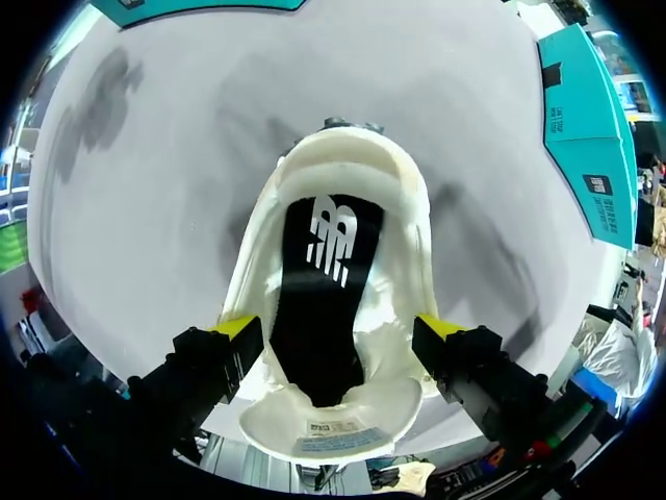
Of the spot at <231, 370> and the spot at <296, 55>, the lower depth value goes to the spot at <231, 370>.
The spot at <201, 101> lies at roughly 146 mm from the camera.
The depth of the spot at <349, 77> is 158 mm.
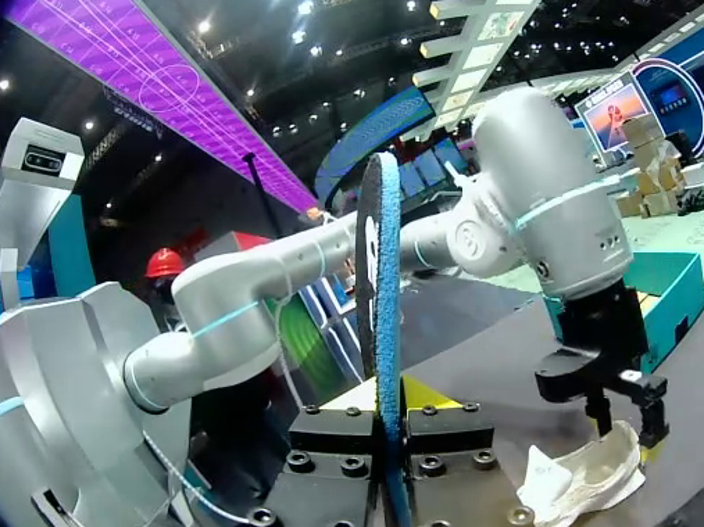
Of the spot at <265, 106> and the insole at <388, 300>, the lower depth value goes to the insole at <388, 300>.
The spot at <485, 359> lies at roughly 821 mm from the camera.
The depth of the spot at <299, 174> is 8098 mm.
